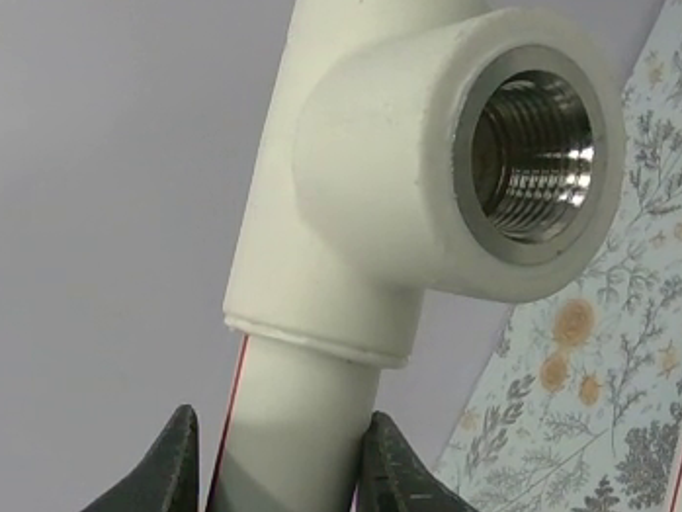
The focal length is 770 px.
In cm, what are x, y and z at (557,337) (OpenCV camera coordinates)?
(16.9, 6.4, 60.4)

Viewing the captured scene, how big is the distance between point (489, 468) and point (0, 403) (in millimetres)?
387

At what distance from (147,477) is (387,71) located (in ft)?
0.22

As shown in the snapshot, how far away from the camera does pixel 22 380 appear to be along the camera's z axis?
51.5cm

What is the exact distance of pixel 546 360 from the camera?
1.994 ft

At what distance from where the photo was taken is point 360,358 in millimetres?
125

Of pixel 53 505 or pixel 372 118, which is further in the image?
pixel 53 505

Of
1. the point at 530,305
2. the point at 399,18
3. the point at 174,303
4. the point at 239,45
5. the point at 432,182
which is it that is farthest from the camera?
the point at 530,305

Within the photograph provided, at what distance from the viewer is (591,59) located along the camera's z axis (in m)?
0.11

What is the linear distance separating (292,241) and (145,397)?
0.47 m

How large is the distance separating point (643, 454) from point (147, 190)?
0.37 m

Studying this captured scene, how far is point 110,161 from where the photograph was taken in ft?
1.62

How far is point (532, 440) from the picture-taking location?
59.8 centimetres

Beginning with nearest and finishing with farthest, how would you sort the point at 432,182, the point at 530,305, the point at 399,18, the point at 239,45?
the point at 432,182, the point at 399,18, the point at 239,45, the point at 530,305

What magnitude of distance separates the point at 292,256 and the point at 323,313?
0.41 inches

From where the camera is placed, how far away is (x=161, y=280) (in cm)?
53.2

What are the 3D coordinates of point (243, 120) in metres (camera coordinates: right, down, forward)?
(-0.066, -0.090, 0.518)

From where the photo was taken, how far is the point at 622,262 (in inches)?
22.38

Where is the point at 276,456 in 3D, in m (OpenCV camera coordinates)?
(-0.011, 0.033, 0.124)

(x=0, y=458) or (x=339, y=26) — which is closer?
(x=339, y=26)

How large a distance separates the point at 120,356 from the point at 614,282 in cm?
36.3

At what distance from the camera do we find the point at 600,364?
0.56 meters

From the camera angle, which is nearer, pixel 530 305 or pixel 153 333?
pixel 153 333
